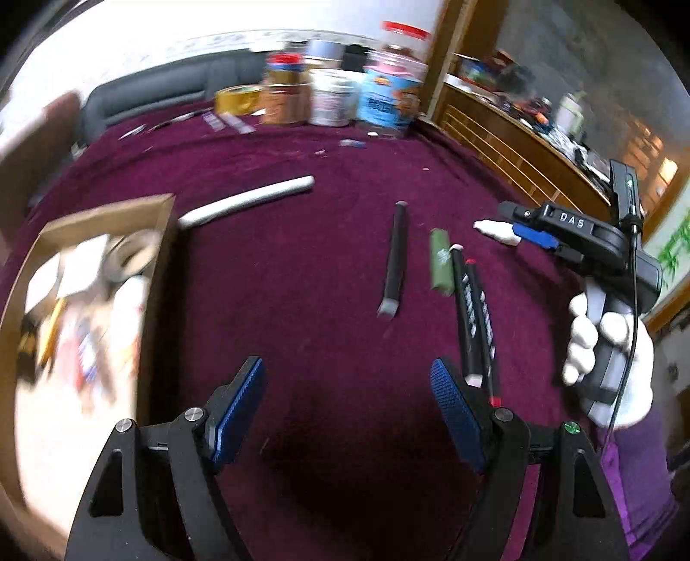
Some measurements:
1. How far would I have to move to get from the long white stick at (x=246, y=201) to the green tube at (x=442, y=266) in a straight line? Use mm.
approx. 202 mm
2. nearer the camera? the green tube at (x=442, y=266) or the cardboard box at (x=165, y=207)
the cardboard box
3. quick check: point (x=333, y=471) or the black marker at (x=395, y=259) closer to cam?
point (x=333, y=471)
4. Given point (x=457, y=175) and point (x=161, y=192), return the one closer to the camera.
point (x=161, y=192)
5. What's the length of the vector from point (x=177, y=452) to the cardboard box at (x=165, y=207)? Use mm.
approx. 209 mm
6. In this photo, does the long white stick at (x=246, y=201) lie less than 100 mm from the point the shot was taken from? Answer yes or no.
no
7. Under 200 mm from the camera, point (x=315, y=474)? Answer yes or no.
yes
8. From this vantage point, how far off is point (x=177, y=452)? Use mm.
approx. 52 mm
